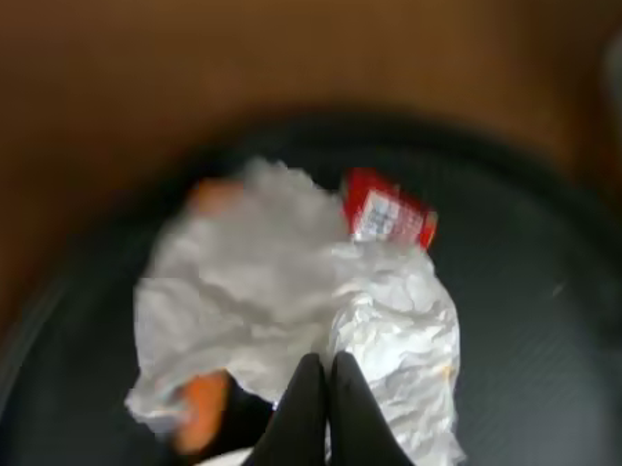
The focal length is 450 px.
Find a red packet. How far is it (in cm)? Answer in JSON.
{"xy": [389, 217], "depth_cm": 21.8}
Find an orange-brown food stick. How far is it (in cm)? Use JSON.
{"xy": [206, 404], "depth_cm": 18.9}
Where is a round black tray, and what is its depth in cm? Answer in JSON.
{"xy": [553, 329], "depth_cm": 22.7}
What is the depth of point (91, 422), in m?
0.20
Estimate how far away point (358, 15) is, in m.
0.25
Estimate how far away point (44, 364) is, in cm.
19.9
